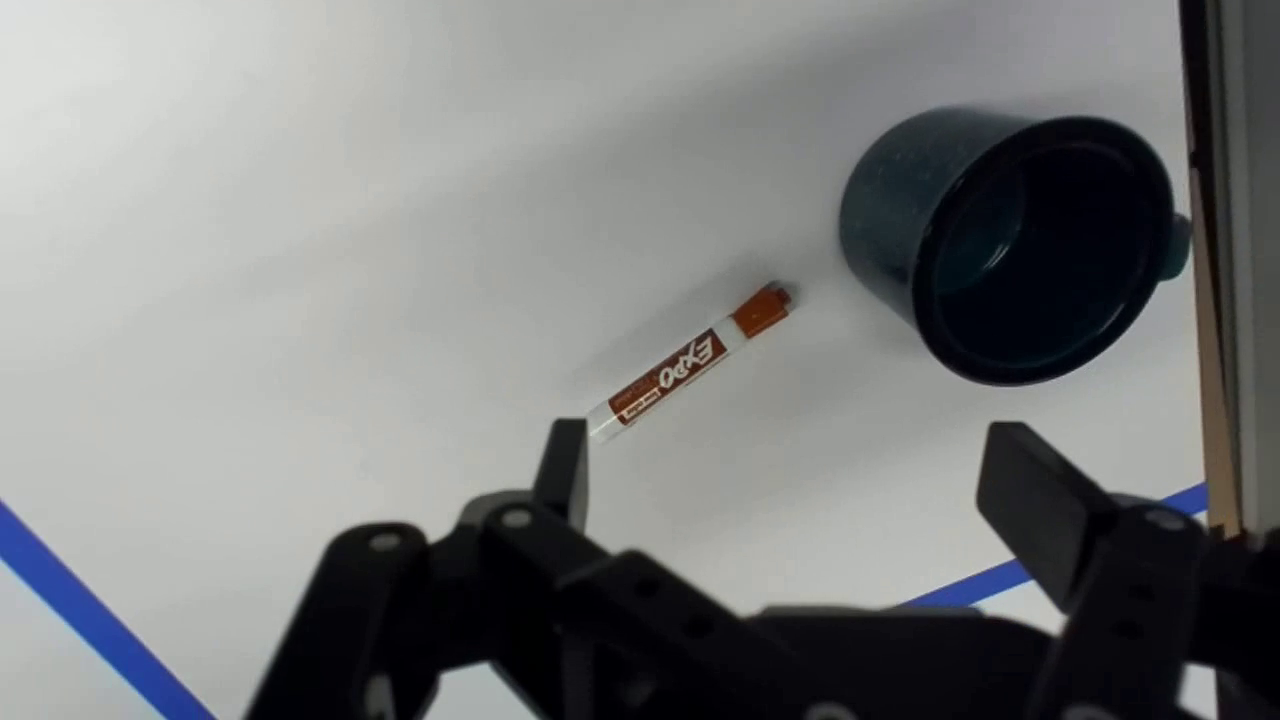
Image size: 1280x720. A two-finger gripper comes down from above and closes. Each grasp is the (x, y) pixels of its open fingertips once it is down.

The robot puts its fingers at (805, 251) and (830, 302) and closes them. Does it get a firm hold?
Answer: No

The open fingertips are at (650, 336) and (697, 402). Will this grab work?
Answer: Yes

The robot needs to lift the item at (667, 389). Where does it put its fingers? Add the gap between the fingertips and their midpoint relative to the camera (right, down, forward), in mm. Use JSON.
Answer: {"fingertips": [[651, 326], [716, 395]], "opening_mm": 53, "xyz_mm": [20, -1, 369]}

